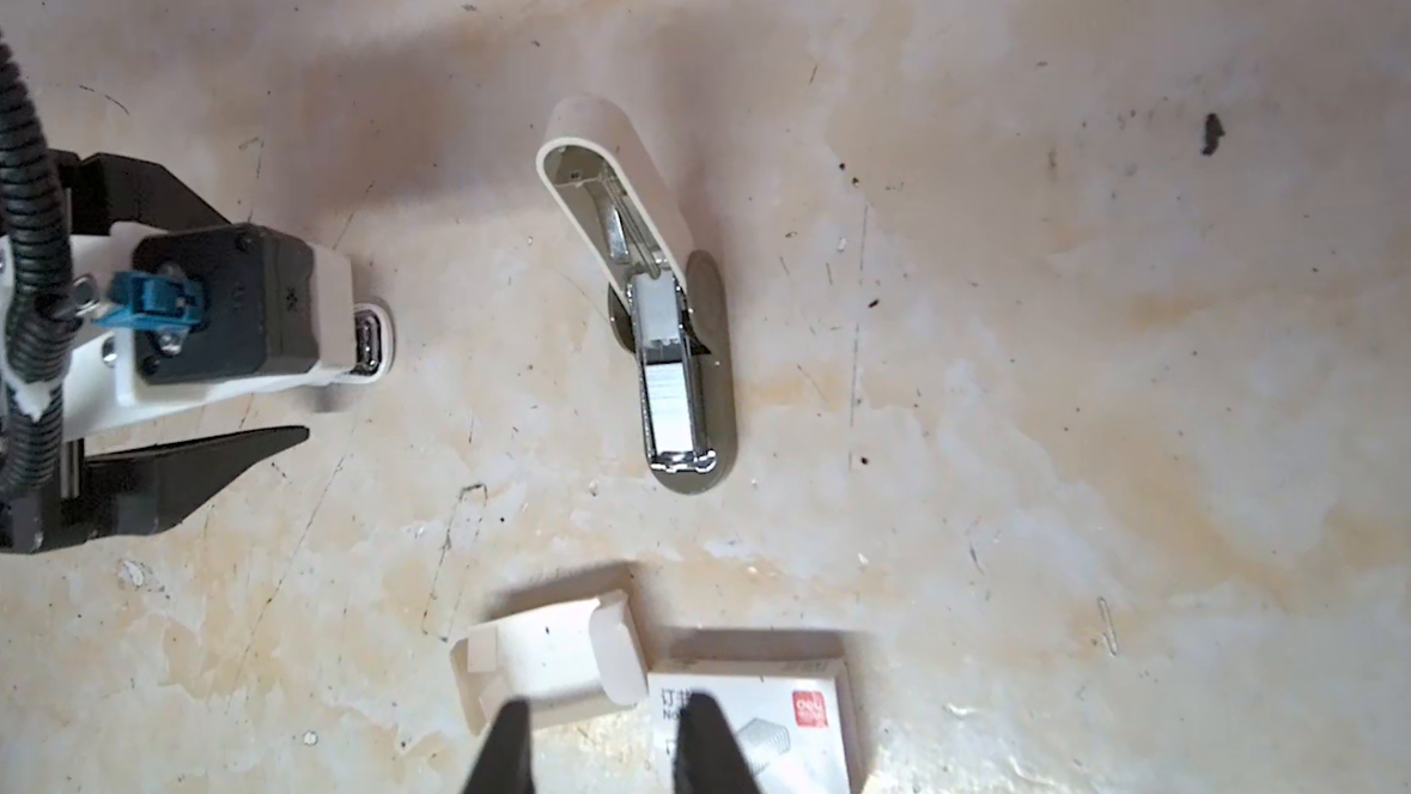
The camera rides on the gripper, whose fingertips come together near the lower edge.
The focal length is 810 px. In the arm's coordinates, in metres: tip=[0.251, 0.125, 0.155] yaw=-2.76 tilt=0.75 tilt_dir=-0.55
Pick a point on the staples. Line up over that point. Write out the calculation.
Staples: pixel (667, 392)
Going straight down, the gripper lands at: (846, 545)
Error right in the image ~ -0.045 m
Error up in the image ~ 0.039 m
Image right, in the arm's axes = (cos(yaw), sin(yaw)) = (cos(-2.76), sin(-2.76)) = (-0.928, -0.372)
Image up, in the arm's axes = (-sin(yaw), cos(yaw)) = (0.372, -0.928)
Move = error right * image right + error up * image up = -0.045 * (-0.928, -0.372) + 0.039 * (0.372, -0.928) = (0.056, -0.019) m
Goal = tip + move = (0.251, 0.125) + (0.056, -0.019) = (0.307, 0.106) m
Length of the move = sqrt(0.056**2 + (-0.019)**2) = 0.059 m
Lined up before the move (within 0.02 m)? 0.059 >= 0.02, so no
